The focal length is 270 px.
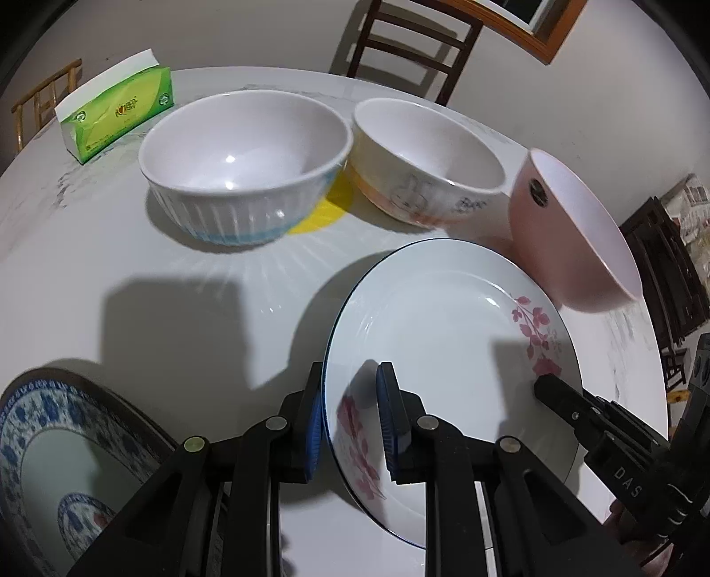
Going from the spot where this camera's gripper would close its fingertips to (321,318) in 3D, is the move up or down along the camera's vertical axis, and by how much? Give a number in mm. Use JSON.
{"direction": "up", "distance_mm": 26}

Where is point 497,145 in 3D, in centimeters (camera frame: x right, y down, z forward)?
(23.8, -26.0, 35.2)

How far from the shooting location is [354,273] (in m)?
0.161

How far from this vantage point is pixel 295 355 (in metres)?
0.131

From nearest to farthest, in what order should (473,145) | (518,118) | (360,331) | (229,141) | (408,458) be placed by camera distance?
(408,458) → (360,331) → (229,141) → (473,145) → (518,118)

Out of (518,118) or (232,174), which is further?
(518,118)

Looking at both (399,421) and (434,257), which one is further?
(434,257)

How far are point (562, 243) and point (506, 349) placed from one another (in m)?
0.079

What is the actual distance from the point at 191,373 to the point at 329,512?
0.093 meters

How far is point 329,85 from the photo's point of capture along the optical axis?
303 mm

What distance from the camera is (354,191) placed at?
7.70 inches

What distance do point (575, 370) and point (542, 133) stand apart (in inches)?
50.67

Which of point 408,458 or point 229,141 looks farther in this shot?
point 229,141

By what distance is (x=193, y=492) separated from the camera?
0.046 metres

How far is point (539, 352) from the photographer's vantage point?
0.157 meters

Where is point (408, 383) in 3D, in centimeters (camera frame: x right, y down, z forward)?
(2.8, 4.2, 13.3)

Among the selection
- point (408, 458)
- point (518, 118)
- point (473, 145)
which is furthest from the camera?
point (518, 118)

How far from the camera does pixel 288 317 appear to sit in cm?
13.9

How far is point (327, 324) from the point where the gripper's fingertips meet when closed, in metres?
0.029

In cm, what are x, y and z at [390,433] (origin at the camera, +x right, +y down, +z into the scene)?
(1.1, 4.1, 7.8)

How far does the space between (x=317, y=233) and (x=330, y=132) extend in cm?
6.4

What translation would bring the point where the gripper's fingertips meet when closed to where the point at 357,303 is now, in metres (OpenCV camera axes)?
(0.002, -0.034, -0.009)

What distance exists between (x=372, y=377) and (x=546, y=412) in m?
0.128

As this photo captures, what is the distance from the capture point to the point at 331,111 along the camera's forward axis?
136 mm

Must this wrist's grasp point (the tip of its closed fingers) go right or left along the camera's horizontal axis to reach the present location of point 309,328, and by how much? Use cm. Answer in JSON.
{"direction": "left", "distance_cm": 2.3}

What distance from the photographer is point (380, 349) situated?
0.442 ft

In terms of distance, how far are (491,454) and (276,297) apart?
123mm
